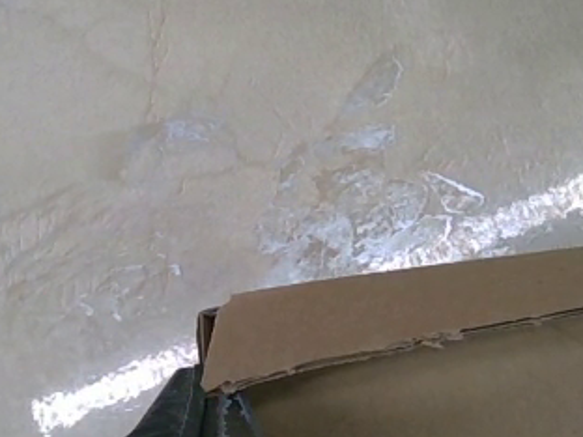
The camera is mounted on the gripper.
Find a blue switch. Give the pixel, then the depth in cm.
I can't tell, because I don't see any blue switch.
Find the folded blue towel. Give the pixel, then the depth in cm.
The camera can't see the folded blue towel from here.
